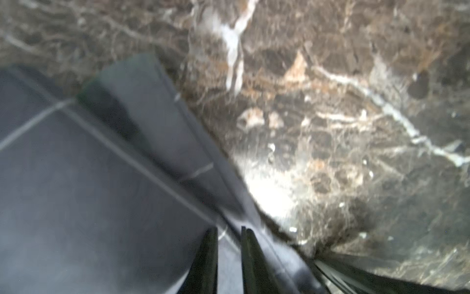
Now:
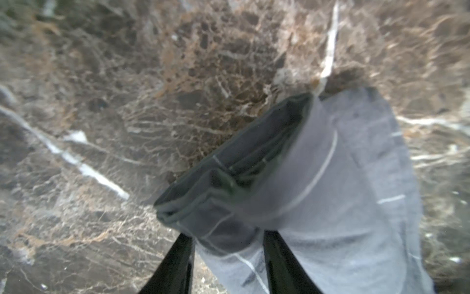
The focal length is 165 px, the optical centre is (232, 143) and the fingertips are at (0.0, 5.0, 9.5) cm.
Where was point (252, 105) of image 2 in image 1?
[176, 13]
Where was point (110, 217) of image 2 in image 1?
out of view
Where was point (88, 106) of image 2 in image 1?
out of view
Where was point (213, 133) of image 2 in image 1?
[130, 35]
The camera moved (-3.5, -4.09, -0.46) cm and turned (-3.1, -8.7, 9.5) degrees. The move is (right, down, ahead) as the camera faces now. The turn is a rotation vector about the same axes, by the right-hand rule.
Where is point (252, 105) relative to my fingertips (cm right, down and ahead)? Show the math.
In image 1: (176, 13)
Lens distortion: small
Without the rotation = (176, 13) rotated by (3.1, 8.7, -9.5) degrees = (180, 14)
Parallax in y = 14 - 105 = -91 px
Pixels from centre = 14 - 143 = -129 px
Depth = (focal length * move down - pixels from centre * move ahead) / parallax = (165 * (-4.09) - (-129) * (-0.46)) / (-91) = (-674.85 - 59.34) / (-91) = -734.19 / (-91) = 8.1 cm
Right of the camera ~ 1.0 cm
Down from the camera ~ -1.7 cm
Offset = (right, down, depth) - fingertips = (1.0, -1.7, 8.1) - (0.0, 5.0, 9.5) = (1.0, -6.7, -1.4) cm
If I closed now, would that point be between the fingertips? no
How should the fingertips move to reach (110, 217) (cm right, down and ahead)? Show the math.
In image 1: out of view, so can't triangulate
Depth ~ 10.6 cm
Right of the camera ~ -7.9 cm
Down from the camera ~ 4.4 cm
Offset = (right, down, depth) - fingertips = (-7.9, 4.4, 10.6) - (0.0, 5.0, 9.5) = (-7.9, -0.6, 1.1) cm
If I closed now, would that point be between the fingertips? no
